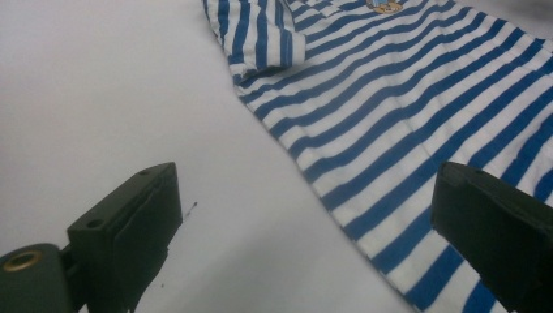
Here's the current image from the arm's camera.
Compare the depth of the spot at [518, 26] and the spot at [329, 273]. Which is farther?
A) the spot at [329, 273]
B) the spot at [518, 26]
B) the spot at [518, 26]
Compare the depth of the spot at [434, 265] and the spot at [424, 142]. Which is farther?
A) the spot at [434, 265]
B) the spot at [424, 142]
B) the spot at [424, 142]
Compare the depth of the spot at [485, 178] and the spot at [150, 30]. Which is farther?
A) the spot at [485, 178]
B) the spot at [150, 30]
B) the spot at [150, 30]
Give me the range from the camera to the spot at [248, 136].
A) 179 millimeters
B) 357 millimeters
A) 179 millimeters
